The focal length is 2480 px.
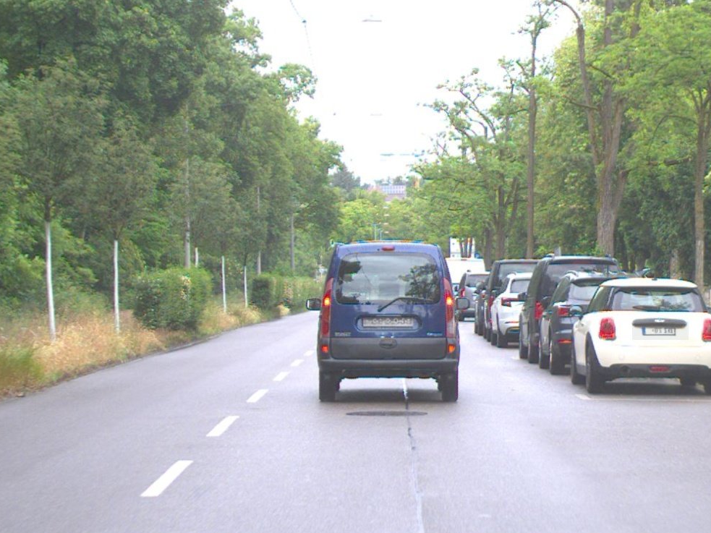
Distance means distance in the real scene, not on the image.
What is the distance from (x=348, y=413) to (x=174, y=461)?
6336mm

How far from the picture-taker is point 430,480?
18013 millimetres

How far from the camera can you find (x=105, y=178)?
41.1 metres

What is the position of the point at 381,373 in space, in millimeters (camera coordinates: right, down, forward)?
(288, 1186, 27692)

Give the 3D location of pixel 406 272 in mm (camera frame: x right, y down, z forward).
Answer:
(562, 65, 27359)

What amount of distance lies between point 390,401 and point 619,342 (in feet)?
12.5

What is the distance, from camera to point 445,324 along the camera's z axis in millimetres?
27354

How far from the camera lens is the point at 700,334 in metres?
30.3

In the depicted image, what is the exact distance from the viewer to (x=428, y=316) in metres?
27.2

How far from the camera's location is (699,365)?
3043 centimetres

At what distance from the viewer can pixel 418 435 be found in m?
22.3

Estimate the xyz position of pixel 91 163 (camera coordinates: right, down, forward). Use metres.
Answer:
(-4.36, -1.70, 41.11)

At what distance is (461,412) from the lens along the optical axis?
2585cm

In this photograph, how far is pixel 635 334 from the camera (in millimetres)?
30543
